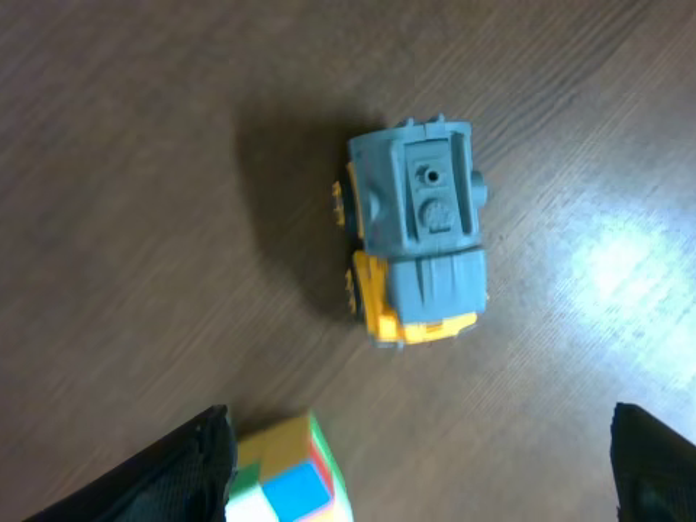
1. Copying the photo's arrangement of the toy truck and the coloured puzzle cube at (287,487) onto a shelf, which side would the coloured puzzle cube at (287,487) occupy, right or left?
Left.
2. Putting the coloured puzzle cube at (287,487) and the toy truck in a lunchbox without changing their sideways order in the image, on which side does the coloured puzzle cube at (287,487) end up: left or right?
Left.
3. If you pan a magnifier downward starting at the photo's top edge, which of the toy truck or the coloured puzzle cube at (287,487) does it pass over first?
The toy truck.
4. Turn the image upside down: which of the toy truck or the coloured puzzle cube at (287,487) would now appear higher?
The coloured puzzle cube.
